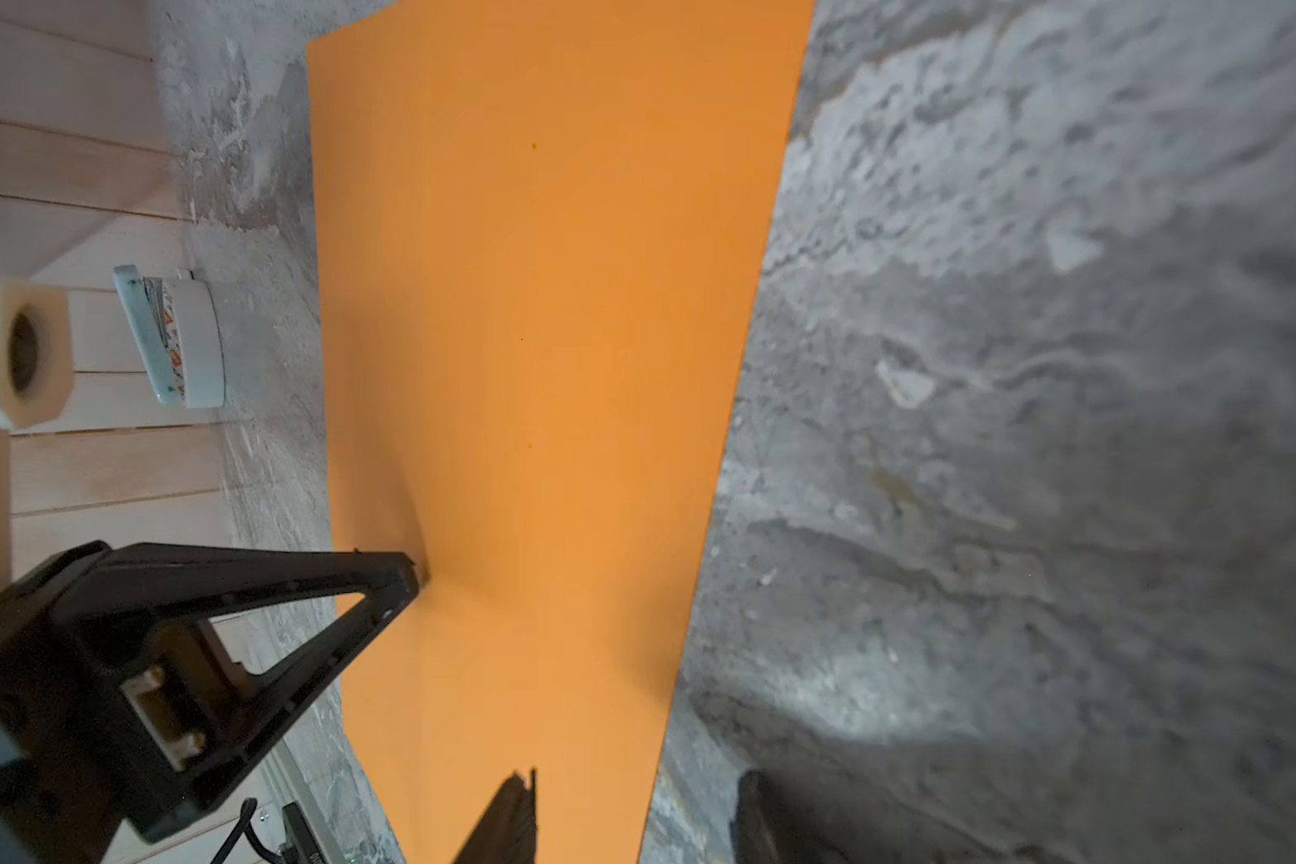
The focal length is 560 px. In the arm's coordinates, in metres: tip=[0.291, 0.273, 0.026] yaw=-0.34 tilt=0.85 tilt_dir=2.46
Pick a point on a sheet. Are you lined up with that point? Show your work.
Sheet: pixel (546, 345)
Where the gripper would land if lowered vertically: (704, 767)
Gap right in the image ~ -0.044 m
Gap up in the image ~ 0.074 m
Image right, in the arm's axes = (cos(yaw), sin(yaw)) = (cos(-0.34), sin(-0.34)) = (0.943, -0.333)
Image up, in the arm's axes = (-sin(yaw), cos(yaw)) = (0.333, 0.943)
Move = gap right * image right + gap up * image up = -0.044 * (0.943, -0.333) + 0.074 * (0.333, 0.943) = (-0.017, 0.084) m
New position = tip + move = (0.291, 0.273) + (-0.017, 0.084) = (0.274, 0.357) m
Distance to move = sqrt((-0.017)**2 + 0.084**2) = 0.086 m
Lined up (within 0.02 m)? 0.086 >= 0.02, so no
